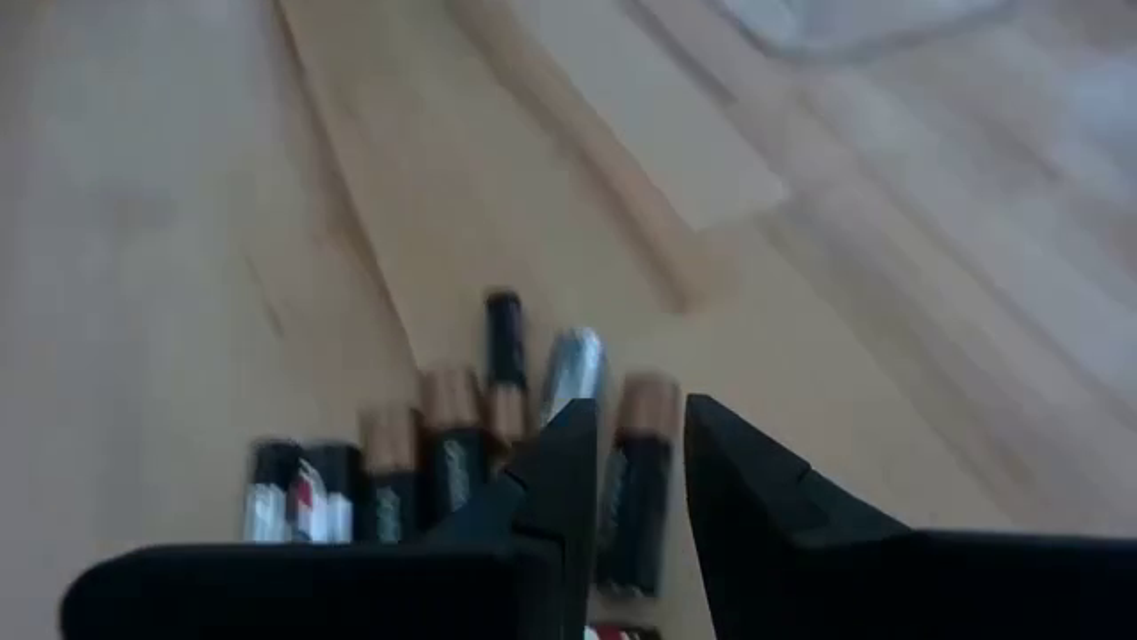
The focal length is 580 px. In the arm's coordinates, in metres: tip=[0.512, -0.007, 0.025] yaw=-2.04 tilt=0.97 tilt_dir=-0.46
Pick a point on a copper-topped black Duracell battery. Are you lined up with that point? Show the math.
Copper-topped black Duracell battery: at (649, 420)
Going straight down, the gripper lands at: (620, 465)
Offset right in the image ~ 0.007 m
Offset up in the image ~ 0.010 m
Image right, in the arm's axes = (cos(yaw), sin(yaw)) = (cos(-2.04), sin(-2.04)) = (-0.452, -0.892)
Image up, in the arm's axes = (-sin(yaw), cos(yaw)) = (0.892, -0.452)
Move = offset right * image right + offset up * image up = 0.007 * (-0.452, -0.892) + 0.010 * (0.892, -0.452) = (0.006, -0.011) m
Target = tip + move = (0.512, -0.007) + (0.006, -0.011) = (0.518, -0.018) m
Length of the move = sqrt(0.006**2 + (-0.011)**2) = 0.013 m
Lined up (within 0.02 m)? 0.013 < 0.02, so yes
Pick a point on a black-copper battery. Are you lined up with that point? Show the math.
Black-copper battery: at (455, 450)
Going straight down, the gripper lands at: (620, 465)
Offset right in the image ~ -0.037 m
Offset up in the image ~ 0.002 m
Image right, in the arm's axes = (cos(yaw), sin(yaw)) = (cos(-2.04), sin(-2.04)) = (-0.452, -0.892)
Image up, in the arm's axes = (-sin(yaw), cos(yaw)) = (0.892, -0.452)
Move = offset right * image right + offset up * image up = -0.037 * (-0.452, -0.892) + 0.002 * (0.892, -0.452) = (0.019, 0.032) m
Target = tip + move = (0.512, -0.007) + (0.019, 0.032) = (0.531, 0.025) m
Length of the move = sqrt(0.019**2 + 0.032**2) = 0.037 m
Lined up (within 0.02 m)? 0.037 >= 0.02, so no
